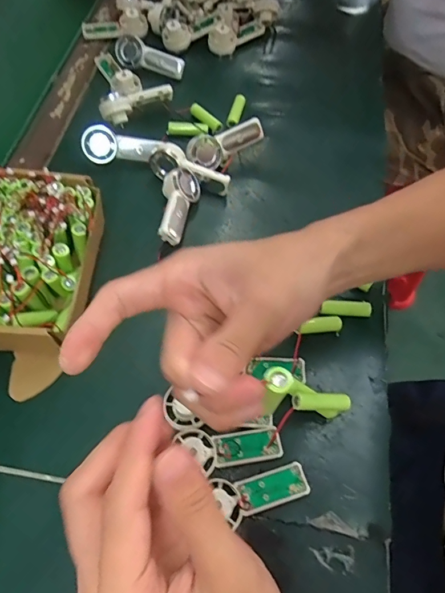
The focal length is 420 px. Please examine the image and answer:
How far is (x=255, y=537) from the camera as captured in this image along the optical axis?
32.2cm

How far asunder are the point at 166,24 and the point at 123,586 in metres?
0.652

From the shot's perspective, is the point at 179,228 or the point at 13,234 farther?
the point at 179,228

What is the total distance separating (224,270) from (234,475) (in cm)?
20.5

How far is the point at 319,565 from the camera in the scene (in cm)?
31.5

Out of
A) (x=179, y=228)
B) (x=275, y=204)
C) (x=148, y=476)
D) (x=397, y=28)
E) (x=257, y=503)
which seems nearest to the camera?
(x=148, y=476)

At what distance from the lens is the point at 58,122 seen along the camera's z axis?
525 mm

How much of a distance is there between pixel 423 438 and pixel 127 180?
59.0 centimetres

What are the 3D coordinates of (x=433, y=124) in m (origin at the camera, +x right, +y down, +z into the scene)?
(0.375, -0.306, 0.743)

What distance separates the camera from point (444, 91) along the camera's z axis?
711 millimetres

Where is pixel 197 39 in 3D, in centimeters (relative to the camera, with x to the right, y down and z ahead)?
(-3.6, -36.9, 60.1)

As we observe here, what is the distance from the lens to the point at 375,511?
0.335 metres

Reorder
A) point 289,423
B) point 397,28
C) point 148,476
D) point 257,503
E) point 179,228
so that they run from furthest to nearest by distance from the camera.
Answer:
point 397,28, point 179,228, point 289,423, point 257,503, point 148,476

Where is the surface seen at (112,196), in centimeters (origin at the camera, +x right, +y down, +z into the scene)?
(-19.2, -17.5, 73.0)

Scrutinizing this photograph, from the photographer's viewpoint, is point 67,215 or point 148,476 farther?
point 67,215

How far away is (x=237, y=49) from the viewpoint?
1.995 ft

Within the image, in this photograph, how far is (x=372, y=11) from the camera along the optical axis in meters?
0.653

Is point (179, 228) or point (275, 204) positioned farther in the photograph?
point (275, 204)

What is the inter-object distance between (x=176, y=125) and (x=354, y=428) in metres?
0.399

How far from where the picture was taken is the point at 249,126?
491 millimetres

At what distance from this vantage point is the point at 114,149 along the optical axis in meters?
0.482

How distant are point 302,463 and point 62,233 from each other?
28.9 cm

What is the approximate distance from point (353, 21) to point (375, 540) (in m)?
0.711
